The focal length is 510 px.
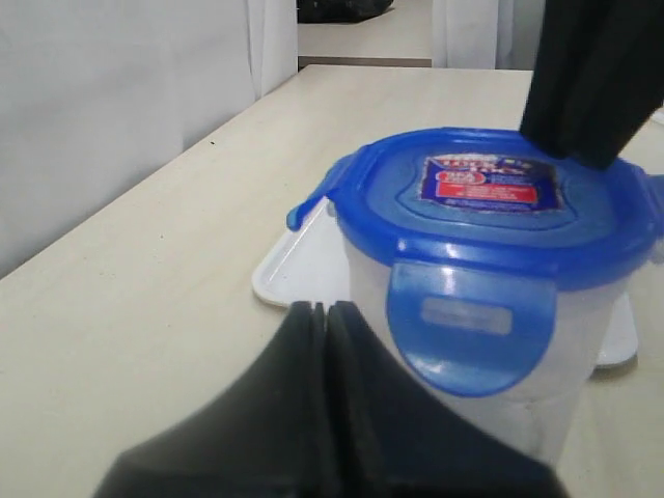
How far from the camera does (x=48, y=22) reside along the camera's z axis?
43.7 centimetres

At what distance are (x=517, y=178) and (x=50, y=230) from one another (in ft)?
1.449

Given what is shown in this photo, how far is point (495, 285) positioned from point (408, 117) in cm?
62.7

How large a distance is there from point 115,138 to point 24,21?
13.7 cm

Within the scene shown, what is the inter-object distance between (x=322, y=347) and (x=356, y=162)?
74 mm

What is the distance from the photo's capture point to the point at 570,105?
0.434 ft

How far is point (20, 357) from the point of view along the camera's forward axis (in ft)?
1.103

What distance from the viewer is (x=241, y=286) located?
39.0 cm

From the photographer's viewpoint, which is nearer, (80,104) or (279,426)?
(279,426)

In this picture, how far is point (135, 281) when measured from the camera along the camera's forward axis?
40.2cm

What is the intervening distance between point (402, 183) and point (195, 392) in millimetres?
216

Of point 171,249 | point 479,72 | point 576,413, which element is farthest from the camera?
point 479,72

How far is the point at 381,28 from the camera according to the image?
4.272 feet

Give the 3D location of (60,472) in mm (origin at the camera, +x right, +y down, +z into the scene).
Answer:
(-137, 125, 261)

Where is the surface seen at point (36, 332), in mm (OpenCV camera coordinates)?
(-203, 74, 357)

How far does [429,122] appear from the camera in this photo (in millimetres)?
687

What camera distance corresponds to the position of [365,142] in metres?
0.634

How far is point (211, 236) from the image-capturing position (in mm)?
458

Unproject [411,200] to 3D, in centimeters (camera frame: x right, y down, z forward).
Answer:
(2.1, -0.7, 13.5)

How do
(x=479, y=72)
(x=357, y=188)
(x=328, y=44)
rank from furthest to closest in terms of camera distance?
(x=328, y=44)
(x=479, y=72)
(x=357, y=188)

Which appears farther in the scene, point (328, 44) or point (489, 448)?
point (328, 44)

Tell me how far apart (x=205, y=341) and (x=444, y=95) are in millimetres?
584

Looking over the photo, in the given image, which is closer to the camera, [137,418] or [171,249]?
[137,418]
